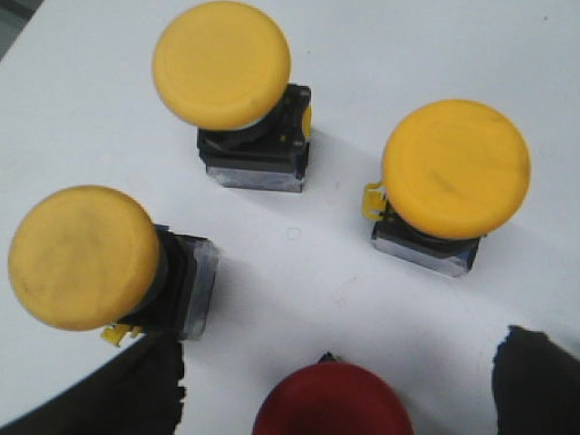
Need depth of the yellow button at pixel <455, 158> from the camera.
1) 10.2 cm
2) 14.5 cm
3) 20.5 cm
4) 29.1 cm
2
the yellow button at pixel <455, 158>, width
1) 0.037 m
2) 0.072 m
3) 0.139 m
1
